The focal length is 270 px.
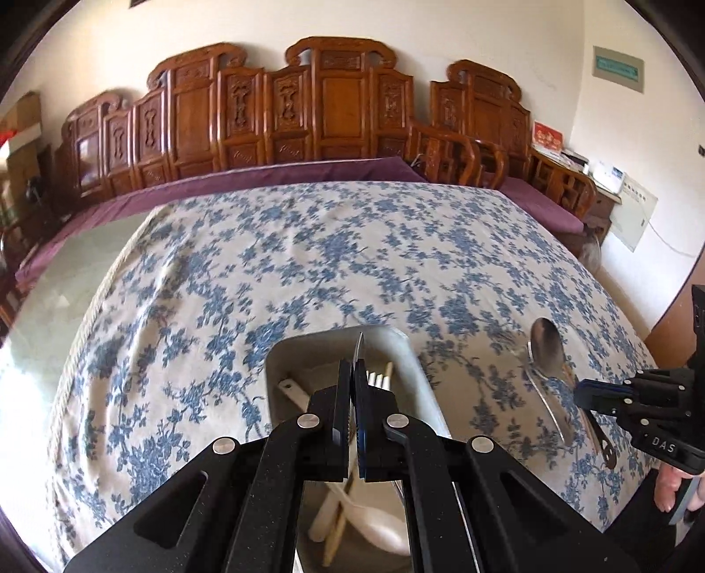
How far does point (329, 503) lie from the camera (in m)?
0.162

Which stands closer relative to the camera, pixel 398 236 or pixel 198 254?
pixel 198 254

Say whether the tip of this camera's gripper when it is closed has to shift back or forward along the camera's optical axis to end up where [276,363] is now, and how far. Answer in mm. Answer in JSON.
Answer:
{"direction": "forward", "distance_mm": 90}

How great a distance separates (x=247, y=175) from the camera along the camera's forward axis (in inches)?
38.08

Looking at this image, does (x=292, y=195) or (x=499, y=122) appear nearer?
(x=292, y=195)

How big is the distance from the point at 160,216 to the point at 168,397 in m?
0.471

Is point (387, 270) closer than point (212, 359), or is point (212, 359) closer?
point (212, 359)

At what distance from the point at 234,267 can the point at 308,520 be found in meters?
0.339

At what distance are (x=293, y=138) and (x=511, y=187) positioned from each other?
1054 mm

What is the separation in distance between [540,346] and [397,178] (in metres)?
0.957

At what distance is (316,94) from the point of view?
96.5cm

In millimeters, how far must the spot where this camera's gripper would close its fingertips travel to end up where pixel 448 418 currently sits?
159

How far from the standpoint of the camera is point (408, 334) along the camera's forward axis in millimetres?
304

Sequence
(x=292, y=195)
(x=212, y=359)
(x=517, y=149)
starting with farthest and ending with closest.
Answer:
(x=517, y=149)
(x=292, y=195)
(x=212, y=359)

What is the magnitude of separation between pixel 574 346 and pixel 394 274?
0.982ft

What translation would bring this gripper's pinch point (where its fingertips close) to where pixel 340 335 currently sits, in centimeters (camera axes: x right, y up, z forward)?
(-1.0, 0.4, 10.7)

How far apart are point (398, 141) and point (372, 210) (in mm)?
882

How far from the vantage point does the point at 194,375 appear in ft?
0.804

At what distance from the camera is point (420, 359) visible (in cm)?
28.1

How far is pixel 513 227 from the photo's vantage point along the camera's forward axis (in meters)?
0.538

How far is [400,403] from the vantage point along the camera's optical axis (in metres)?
0.238

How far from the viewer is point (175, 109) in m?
0.835

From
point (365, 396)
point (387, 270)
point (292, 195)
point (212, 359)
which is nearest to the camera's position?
point (365, 396)

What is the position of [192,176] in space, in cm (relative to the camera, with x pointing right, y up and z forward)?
(-76.8, 59.2, 104.0)

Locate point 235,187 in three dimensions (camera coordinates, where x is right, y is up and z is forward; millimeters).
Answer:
(-438, 421, 885)

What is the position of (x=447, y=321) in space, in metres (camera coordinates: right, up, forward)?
(0.118, -0.027, 0.321)

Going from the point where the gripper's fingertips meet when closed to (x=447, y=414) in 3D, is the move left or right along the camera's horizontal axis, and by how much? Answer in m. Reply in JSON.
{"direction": "right", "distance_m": 0.092}
